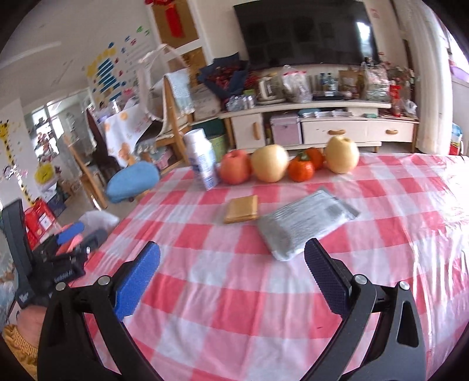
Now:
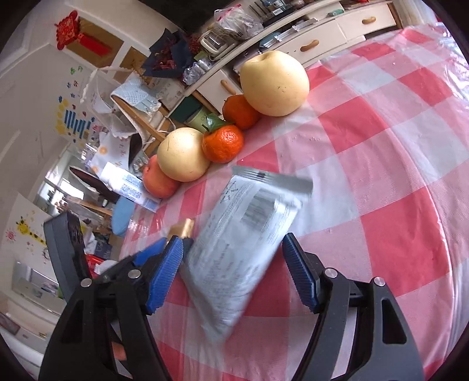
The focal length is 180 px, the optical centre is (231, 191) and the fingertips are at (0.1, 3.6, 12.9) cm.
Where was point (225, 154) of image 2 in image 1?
[304, 176]
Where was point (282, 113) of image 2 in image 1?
[338, 171]
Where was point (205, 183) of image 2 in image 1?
[278, 187]
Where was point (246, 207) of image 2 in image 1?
[328, 206]
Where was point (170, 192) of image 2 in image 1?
[240, 181]
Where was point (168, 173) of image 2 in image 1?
[257, 167]
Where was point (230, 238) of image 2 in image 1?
[317, 213]
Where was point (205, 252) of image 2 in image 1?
[295, 214]
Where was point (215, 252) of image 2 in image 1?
[304, 215]
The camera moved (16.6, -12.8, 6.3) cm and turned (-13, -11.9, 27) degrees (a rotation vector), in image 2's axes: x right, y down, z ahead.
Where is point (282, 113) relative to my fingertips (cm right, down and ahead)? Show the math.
Same point in image 1: (338, 171)
Lens distortion: too large to triangulate
Depth by eye ≈ 18.8 cm
Right of the camera ≈ 5.8 cm
Down from the camera ≈ -9.0 cm
Offset = (right, down, depth) - fingertips = (5.8, -9.0, 18.8) - (0.1, 3.6, 12.9) = (5.7, -12.6, 5.9) cm
If I closed now, would that point be between the fingertips? no
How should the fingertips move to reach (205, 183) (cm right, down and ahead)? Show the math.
Same point in image 1: (278, 187)
Lens distortion: small
Without the rotation = (278, 187) rotated by (13, 11.9, -27) degrees = (305, 111)
Parallax in x = 305 - 205 = 100 px
Pixels from centre = 305 - 231 = 74 px
Depth = (focal length * move right - pixels from centre * move ahead) / parallax = (180 * 16.6 - 74 * 6.3) / 100 = (2988 - 466.2) / 100 = 2521.8 / 100 = 25.2 cm
Right of the camera ≈ -3.8 cm
Down from the camera ≈ -1.0 cm
Offset = (right, down, depth) - fingertips = (-3.8, -1.0, 25.2) - (0.1, 3.6, 12.9) = (-3.9, -4.6, 12.3) cm
If I closed now, would that point be between the fingertips? no
